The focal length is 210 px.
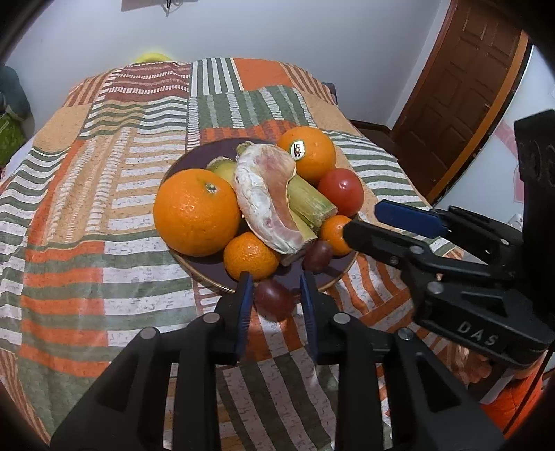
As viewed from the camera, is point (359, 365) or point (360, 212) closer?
point (359, 365)

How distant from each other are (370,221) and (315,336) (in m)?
0.18

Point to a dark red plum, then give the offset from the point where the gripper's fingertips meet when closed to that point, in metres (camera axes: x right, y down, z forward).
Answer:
(274,300), offset (-0.002, 0.012, -0.006)

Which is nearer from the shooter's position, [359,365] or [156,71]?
[359,365]

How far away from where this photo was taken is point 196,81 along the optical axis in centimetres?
35.0

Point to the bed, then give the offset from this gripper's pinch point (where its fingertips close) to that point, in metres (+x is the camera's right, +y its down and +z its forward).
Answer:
[104, 194], offset (-0.170, -0.063, 0.026)

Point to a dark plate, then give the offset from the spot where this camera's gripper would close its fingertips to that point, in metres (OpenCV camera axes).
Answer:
(208, 274), offset (-0.045, -0.002, 0.001)

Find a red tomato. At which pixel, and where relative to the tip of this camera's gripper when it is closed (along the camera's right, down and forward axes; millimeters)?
(342, 193), offset (57, -62, 54)

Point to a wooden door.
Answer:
(461, 87)

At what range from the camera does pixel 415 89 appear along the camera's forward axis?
4.502 ft

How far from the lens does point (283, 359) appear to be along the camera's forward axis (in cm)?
12.4

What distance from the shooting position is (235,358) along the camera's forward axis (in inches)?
2.57

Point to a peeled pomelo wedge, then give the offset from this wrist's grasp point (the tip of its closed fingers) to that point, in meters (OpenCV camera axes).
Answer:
[269, 205], offset (-0.005, -0.046, 0.000)

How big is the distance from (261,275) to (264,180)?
0.205ft

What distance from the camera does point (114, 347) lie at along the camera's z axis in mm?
96

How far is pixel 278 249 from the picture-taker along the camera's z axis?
0.13 metres

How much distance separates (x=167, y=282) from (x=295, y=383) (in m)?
0.12

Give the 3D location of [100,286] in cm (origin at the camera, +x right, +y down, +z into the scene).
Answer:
(-13.4, 4.8, 11.4)

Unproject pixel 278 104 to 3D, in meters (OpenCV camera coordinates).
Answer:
(0.000, -0.202, 0.321)

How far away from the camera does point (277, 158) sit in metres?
0.17

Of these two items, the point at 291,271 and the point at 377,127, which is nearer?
the point at 291,271

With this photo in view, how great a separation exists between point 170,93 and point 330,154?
31.5 cm

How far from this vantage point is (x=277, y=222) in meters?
0.13
